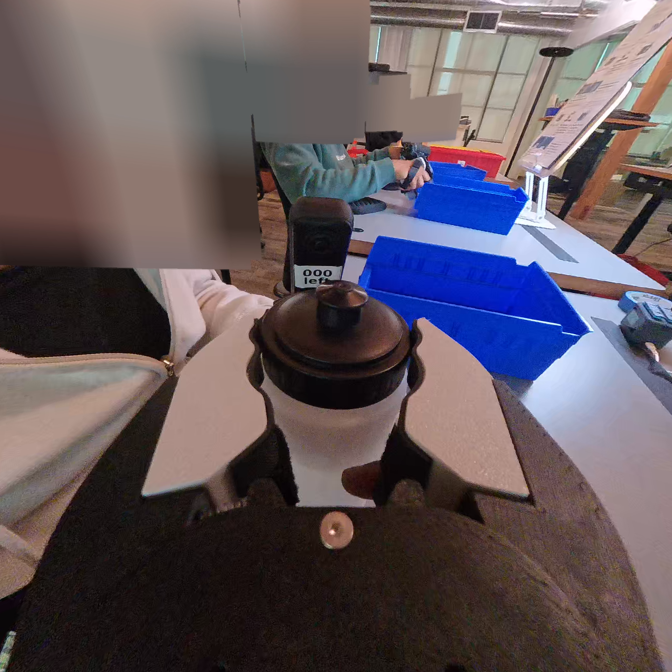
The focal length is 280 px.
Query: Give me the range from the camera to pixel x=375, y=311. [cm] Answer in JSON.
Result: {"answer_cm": 12.4}
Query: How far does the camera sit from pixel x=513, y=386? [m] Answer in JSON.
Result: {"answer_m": 0.391}
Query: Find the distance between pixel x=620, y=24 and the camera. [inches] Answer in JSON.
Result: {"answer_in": 164.3}
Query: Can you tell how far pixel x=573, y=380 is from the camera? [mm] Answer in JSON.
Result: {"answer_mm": 411}
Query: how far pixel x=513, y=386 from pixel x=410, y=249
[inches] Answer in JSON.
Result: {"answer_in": 11.2}
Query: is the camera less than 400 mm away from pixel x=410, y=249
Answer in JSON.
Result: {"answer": false}
